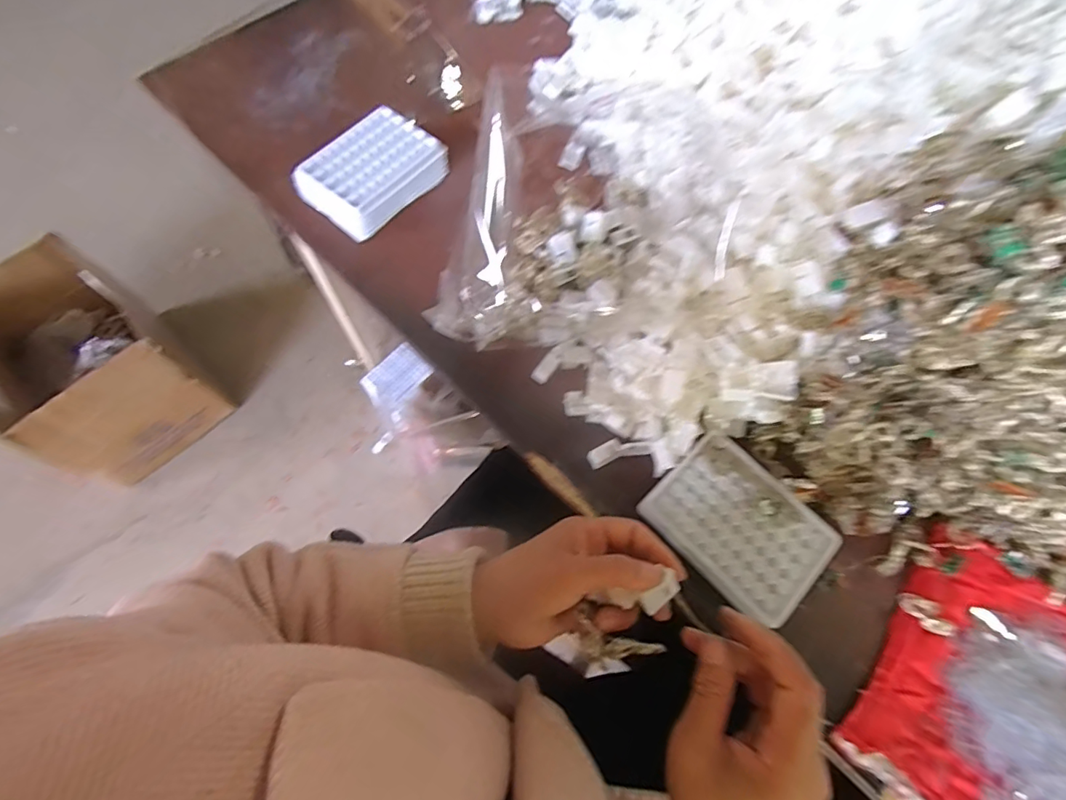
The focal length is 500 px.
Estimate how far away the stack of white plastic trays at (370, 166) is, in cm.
52.8
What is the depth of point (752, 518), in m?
0.392
